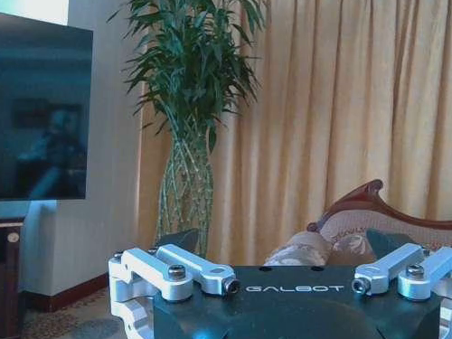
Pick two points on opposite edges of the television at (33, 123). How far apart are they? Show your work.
Real span ≈ 94.1 cm
Edge pixels: (33, 20), (33, 200)
Span in the image = 200 - 20 = 180 px
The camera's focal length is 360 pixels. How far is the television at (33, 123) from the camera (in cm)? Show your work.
Depth = focal length * real span / span in the image = 360 * 94.1 / 180 = 188.2 cm
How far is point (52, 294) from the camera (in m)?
2.122
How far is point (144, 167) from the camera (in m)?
2.832
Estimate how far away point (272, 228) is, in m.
2.566
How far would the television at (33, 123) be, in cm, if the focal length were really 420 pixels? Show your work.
Depth = focal length * real span / span in the image = 420 * 94.1 / 180 = 219.6 cm
